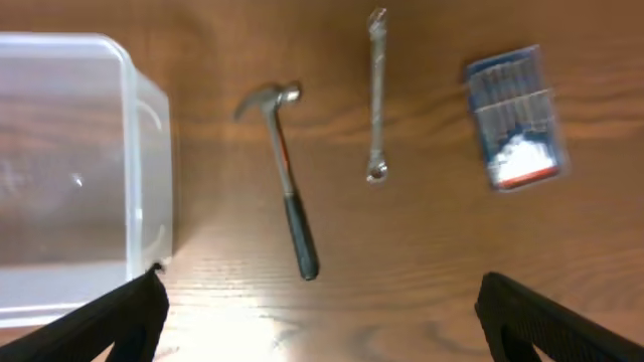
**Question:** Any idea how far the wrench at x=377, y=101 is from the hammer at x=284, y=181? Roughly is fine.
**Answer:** 12cm

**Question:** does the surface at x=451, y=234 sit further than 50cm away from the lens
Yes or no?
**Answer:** No

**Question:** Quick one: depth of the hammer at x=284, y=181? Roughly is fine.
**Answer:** 32cm

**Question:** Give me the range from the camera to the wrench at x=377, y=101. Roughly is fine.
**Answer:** 32cm

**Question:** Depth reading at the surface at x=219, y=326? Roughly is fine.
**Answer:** 31cm

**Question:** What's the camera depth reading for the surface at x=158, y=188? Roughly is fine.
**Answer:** 31cm

